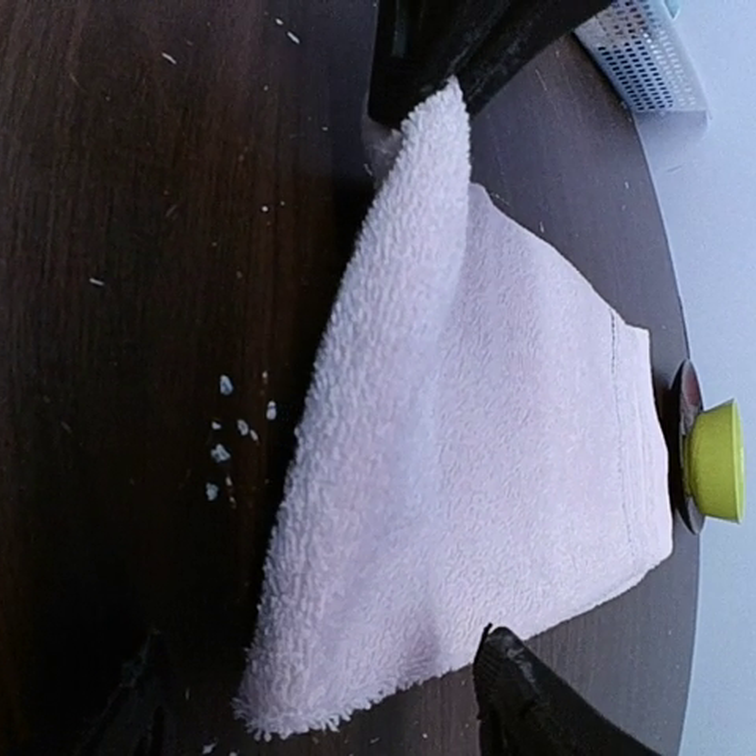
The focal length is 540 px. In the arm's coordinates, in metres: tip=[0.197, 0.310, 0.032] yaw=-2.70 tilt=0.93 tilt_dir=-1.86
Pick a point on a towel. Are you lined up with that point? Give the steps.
Towel: pixel (478, 471)
Spot straight below the gripper: (316, 658)
Offset right in the image: about 0.074 m
Offset up in the image: about 0.038 m
Image right, in the arm's axes = (cos(yaw), sin(yaw)) = (cos(-2.70), sin(-2.70)) = (-0.904, -0.427)
Image up, in the arm's axes = (-sin(yaw), cos(yaw)) = (0.427, -0.904)
Move = offset right * image right + offset up * image up = 0.074 * (-0.904, -0.427) + 0.038 * (0.427, -0.904) = (-0.051, -0.066) m
Goal = tip + move = (0.197, 0.310) + (-0.051, -0.066) = (0.146, 0.244) m
Distance to move = sqrt((-0.051)^2 + (-0.066)^2) = 0.083 m
Lined up (within 0.02 m)? 0.083 >= 0.02, so no
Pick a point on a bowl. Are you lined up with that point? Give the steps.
Bowl: pixel (712, 460)
Spot straight below the gripper: (316, 658)
Offset right in the image: about 0.417 m
Offset up in the image: about 0.036 m
Image right, in the arm's axes = (cos(yaw), sin(yaw)) = (cos(-2.70), sin(-2.70)) = (-0.904, -0.427)
Image up, in the arm's axes = (-sin(yaw), cos(yaw)) = (0.427, -0.904)
Move = offset right * image right + offset up * image up = 0.417 * (-0.904, -0.427) + 0.036 * (0.427, -0.904) = (-0.362, -0.211) m
Goal = tip + move = (0.197, 0.310) + (-0.362, -0.211) = (-0.165, 0.099) m
Distance to move = sqrt((-0.362)^2 + (-0.211)^2) = 0.419 m
Lined up (within 0.02 m)? 0.419 >= 0.02, so no
